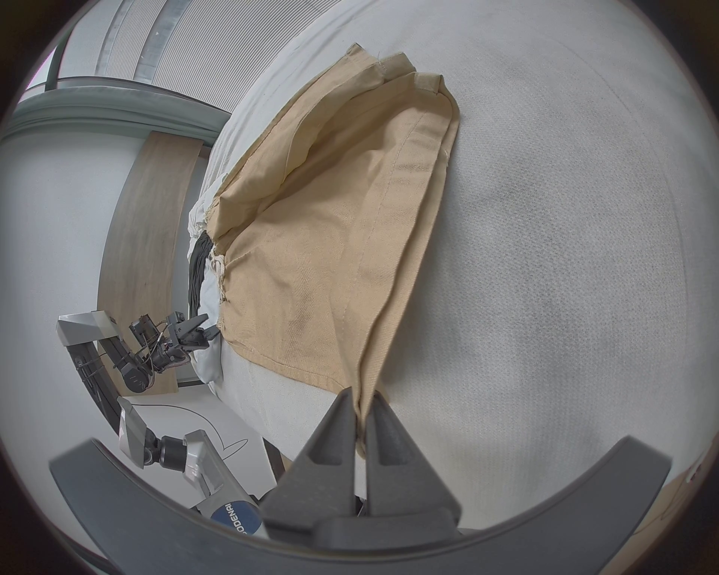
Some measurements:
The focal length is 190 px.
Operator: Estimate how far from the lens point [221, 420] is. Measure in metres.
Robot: 0.816 m
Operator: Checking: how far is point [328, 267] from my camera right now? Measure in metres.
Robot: 0.168 m
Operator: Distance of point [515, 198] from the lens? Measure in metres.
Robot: 0.080 m
